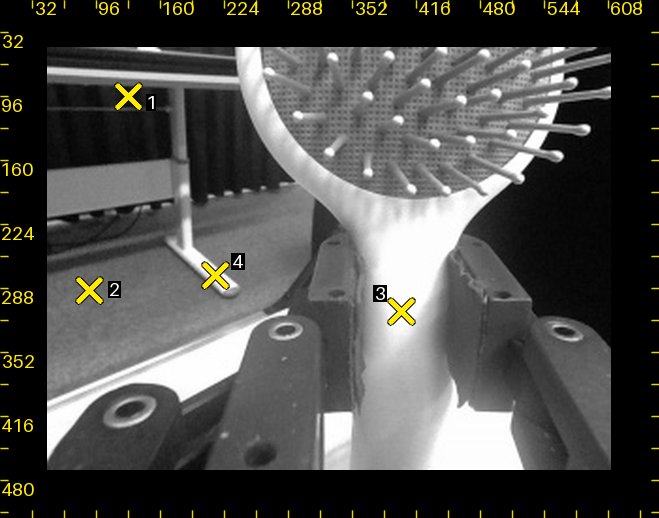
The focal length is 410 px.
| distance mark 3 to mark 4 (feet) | 5.0 |
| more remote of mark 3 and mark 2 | mark 2 |
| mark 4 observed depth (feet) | 5.0 |
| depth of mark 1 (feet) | 5.1 |
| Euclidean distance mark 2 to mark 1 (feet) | 2.3 |
